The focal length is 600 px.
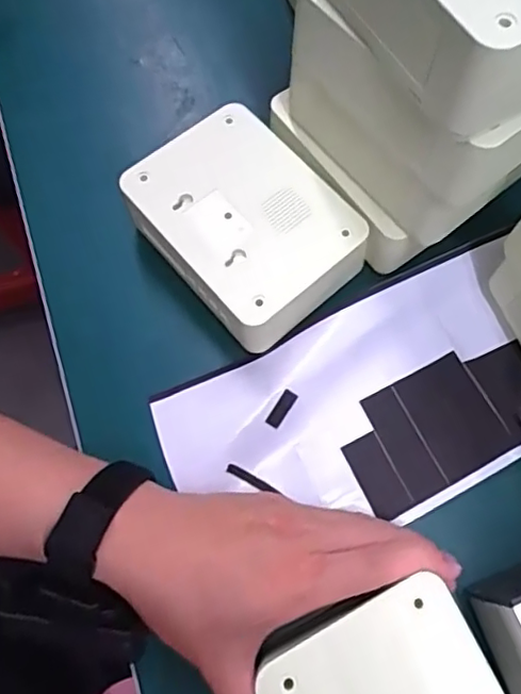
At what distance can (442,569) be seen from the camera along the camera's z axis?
318mm

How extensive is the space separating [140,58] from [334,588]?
0.42 m

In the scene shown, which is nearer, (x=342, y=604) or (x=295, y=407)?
(x=342, y=604)

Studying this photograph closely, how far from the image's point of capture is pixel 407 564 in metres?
0.32

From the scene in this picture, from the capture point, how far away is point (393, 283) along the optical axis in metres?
0.40

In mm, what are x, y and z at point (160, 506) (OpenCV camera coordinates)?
(-50, 80, 332)

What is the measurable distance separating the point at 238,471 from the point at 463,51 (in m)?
0.27

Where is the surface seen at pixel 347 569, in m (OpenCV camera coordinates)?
(0.044, 0.108, 0.315)

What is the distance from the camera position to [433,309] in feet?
1.30

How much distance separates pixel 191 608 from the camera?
1.000 ft

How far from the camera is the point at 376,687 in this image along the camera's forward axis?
0.993 feet

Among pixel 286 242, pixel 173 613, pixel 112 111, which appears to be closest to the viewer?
pixel 173 613

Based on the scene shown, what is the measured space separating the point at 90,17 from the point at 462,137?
42.0cm

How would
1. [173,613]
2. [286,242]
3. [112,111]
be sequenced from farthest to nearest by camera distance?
[112,111] > [286,242] > [173,613]

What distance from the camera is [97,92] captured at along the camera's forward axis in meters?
0.49

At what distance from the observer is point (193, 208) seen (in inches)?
14.87

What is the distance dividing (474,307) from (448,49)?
0.684ft

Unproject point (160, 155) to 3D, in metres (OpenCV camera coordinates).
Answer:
(-0.065, -0.126, 0.389)

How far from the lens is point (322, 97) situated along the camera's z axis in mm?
334

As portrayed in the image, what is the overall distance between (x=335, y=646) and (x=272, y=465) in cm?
10.6

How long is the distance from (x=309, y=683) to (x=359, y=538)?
67mm

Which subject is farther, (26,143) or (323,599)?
(26,143)

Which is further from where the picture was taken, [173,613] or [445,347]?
[445,347]
